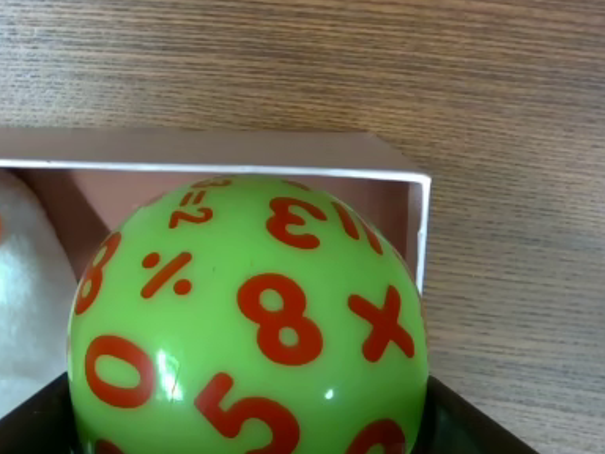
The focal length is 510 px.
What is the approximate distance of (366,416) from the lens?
0.074m

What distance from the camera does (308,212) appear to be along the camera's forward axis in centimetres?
8.4

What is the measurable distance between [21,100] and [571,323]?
24.7cm

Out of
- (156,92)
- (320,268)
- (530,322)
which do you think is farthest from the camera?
(530,322)

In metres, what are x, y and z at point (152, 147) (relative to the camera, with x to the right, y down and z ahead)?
(-0.045, -0.024, 0.149)

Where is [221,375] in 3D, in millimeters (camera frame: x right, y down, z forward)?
(-11, 20, 69)

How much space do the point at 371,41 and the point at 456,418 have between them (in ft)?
0.499

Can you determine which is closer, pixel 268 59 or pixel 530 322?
pixel 268 59

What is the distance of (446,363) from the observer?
230 mm

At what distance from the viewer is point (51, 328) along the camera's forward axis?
0.181 metres

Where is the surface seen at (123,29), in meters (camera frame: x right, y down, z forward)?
(-0.070, -0.078, 0.192)

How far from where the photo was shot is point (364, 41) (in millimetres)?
194

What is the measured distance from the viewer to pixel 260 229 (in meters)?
0.079

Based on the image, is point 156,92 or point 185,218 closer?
point 185,218

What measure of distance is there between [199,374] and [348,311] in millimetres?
23

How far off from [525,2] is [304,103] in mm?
88

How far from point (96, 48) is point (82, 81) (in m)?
0.014

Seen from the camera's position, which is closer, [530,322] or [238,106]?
[238,106]

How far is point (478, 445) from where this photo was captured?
0.071 meters

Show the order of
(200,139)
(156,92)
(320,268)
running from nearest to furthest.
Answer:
1. (320,268)
2. (200,139)
3. (156,92)

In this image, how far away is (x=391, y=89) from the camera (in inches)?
7.81

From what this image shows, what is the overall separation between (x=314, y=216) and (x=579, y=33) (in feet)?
0.536

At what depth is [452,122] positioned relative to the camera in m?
0.202
